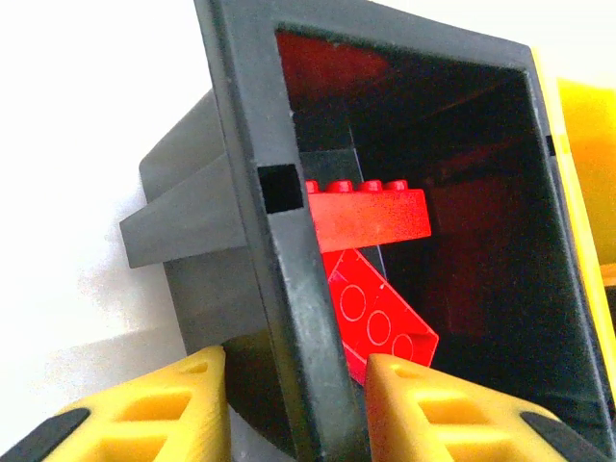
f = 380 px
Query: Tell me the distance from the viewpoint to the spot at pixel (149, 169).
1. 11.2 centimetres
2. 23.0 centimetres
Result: 1
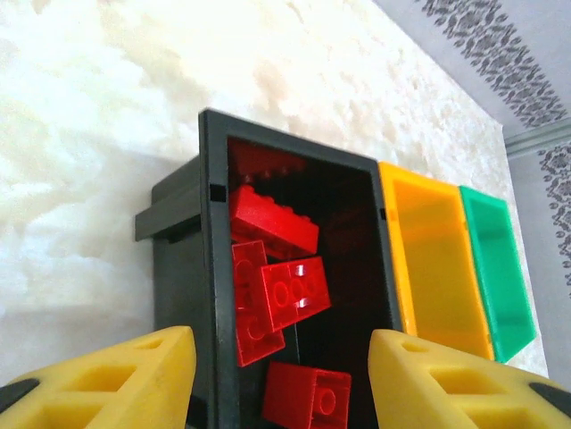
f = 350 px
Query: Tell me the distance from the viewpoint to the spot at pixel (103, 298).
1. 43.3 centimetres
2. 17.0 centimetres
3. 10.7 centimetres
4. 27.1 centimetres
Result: 2
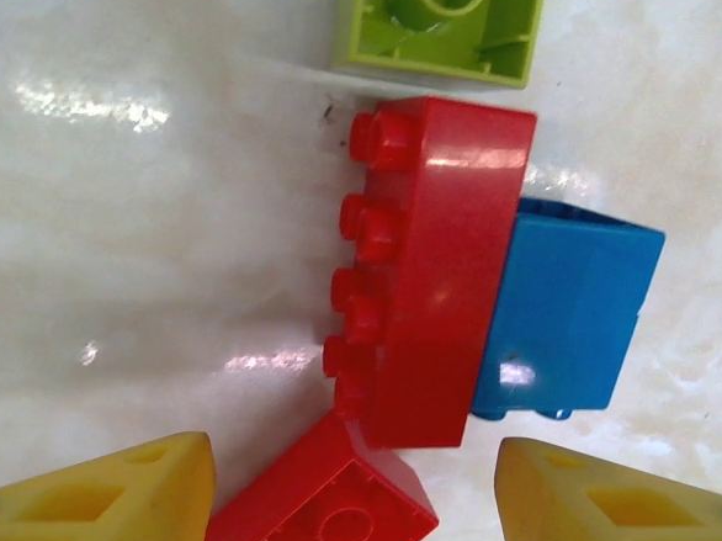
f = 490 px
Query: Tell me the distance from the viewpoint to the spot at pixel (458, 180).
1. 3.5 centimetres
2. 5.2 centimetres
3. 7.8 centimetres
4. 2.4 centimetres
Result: 3
